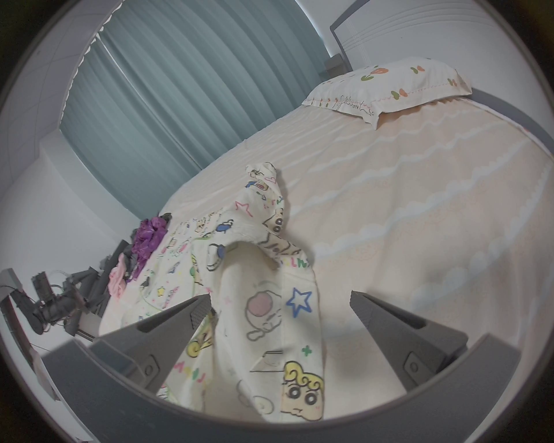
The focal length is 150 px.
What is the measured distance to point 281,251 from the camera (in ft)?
0.463

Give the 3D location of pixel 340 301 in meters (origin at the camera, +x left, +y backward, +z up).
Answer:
(-0.050, -0.104, -0.063)

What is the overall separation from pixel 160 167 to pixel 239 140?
102.2 centimetres

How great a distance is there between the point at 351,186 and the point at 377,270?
0.384 feet

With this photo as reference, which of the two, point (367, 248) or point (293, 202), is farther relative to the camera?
point (293, 202)

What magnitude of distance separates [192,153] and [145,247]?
4.168 feet

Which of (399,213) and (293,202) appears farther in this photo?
(293,202)

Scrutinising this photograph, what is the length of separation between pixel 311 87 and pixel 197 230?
1.512m

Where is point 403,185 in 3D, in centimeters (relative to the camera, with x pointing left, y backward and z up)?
(-14.6, -13.7, 4.2)

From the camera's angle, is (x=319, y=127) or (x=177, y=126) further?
(x=177, y=126)

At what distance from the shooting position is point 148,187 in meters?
1.598

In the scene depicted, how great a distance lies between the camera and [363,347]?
7.4cm

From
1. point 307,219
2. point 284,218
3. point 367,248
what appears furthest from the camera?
point 284,218

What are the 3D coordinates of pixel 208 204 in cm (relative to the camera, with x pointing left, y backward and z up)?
(21.3, -43.5, 5.3)

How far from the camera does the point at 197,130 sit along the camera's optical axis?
1.206 metres

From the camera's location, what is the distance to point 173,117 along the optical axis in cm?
107.8

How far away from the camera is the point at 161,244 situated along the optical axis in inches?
19.31

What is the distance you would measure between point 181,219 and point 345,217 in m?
0.572

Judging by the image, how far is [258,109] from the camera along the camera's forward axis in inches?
44.36

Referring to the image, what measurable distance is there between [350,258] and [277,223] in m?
0.104

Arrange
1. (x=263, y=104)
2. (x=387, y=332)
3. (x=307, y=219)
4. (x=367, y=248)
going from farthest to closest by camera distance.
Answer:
(x=263, y=104), (x=307, y=219), (x=367, y=248), (x=387, y=332)

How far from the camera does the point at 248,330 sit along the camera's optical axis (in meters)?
0.103

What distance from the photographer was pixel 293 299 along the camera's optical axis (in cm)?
12.5
